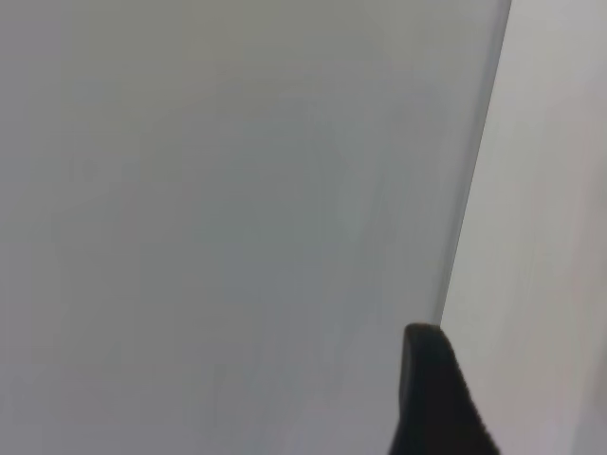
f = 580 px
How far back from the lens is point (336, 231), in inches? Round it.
Approximately 26 in
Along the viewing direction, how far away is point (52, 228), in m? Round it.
Approximately 0.54 m
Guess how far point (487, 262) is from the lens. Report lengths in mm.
Approximately 675 mm
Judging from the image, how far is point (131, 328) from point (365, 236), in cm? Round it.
Approximately 28 cm
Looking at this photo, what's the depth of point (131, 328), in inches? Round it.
Approximately 23 in
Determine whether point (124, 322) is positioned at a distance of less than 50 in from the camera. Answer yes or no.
Yes
